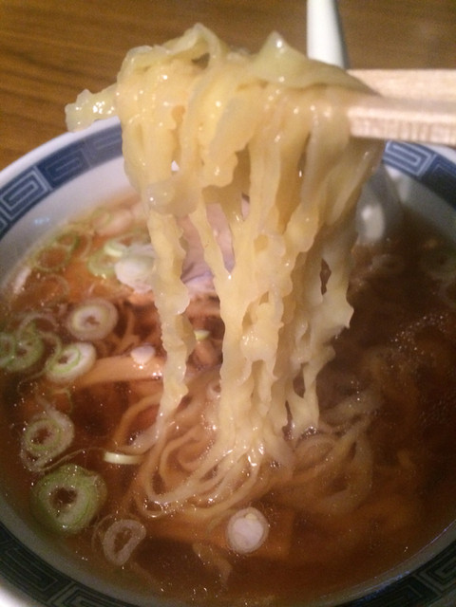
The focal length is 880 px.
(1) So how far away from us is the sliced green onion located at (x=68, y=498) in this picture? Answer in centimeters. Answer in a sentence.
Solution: It's roughly 23.9cm from the lens.
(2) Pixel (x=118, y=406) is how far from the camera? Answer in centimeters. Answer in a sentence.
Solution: It's roughly 26.5cm from the lens.
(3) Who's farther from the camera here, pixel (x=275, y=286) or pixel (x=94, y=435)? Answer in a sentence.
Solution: That would be pixel (x=94, y=435).
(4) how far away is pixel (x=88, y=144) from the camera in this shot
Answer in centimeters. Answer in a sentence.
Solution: That's 30.5cm.
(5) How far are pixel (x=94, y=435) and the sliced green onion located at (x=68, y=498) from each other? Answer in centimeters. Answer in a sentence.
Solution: It comes to 2.3cm.
